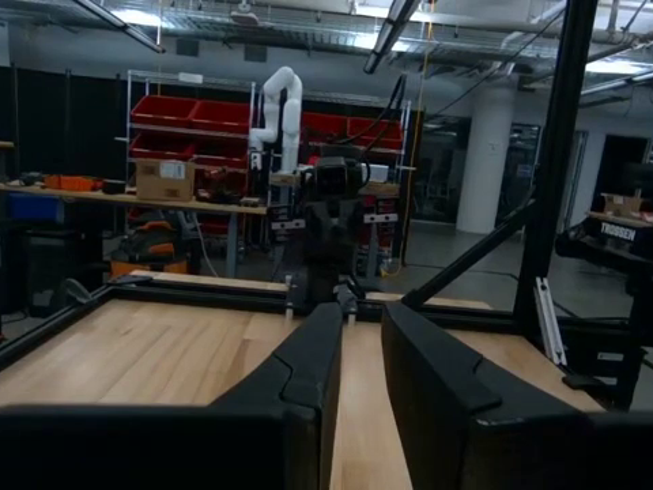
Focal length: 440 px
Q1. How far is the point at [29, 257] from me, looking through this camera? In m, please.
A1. About 2.712 meters from the camera.

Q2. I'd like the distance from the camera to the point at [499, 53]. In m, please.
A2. Approximately 4.771 meters.

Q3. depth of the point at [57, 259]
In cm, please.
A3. I'd say 273.8 centimeters.

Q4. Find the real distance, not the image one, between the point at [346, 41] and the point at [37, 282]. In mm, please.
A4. ~3815 millimeters

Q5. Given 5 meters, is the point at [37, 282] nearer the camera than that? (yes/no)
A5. yes

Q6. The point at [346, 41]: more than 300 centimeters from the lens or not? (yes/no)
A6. yes

